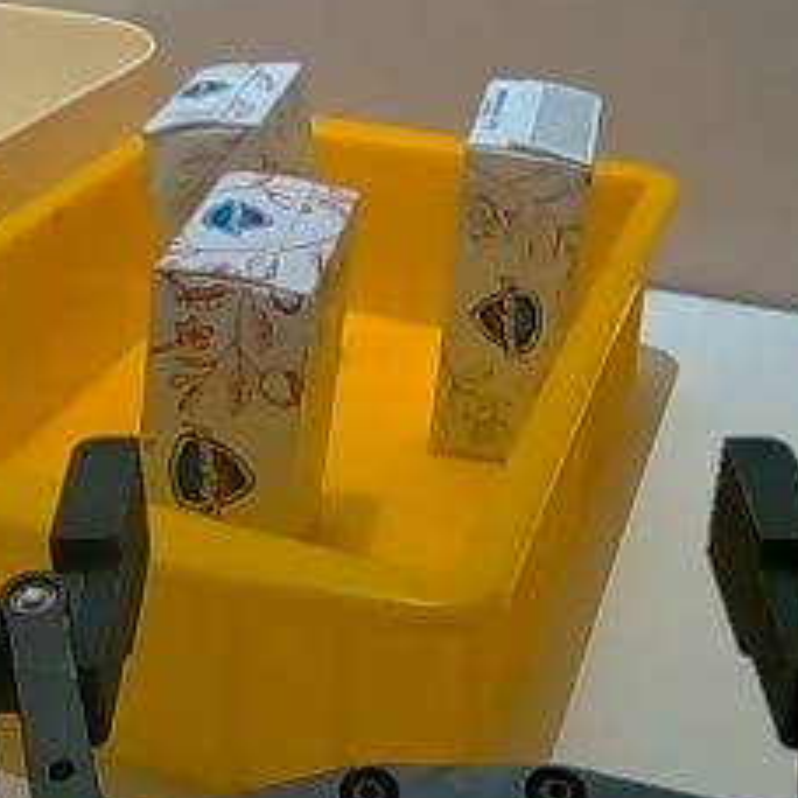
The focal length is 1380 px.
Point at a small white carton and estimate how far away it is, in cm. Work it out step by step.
Location: (526, 197)
Endpoints: (493, 455), (540, 80)
Apparent span = sqrt((540 - 493)^2 + (455 - 80)^2) = 378 px
Physical span ≈ 11.1 cm
Depth = focal length * physical span / apparent span = 1380 * 11.1 / 378 = 40.5 cm
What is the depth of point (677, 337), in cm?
49.4
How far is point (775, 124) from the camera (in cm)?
49.5
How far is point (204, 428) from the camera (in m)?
0.303
